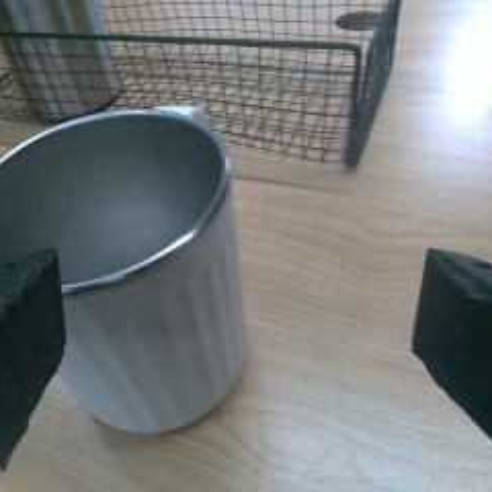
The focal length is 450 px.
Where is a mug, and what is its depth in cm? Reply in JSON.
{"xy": [119, 277], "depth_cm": 10.8}
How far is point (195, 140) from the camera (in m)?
0.15
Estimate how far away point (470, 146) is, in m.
0.28
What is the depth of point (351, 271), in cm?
22.8
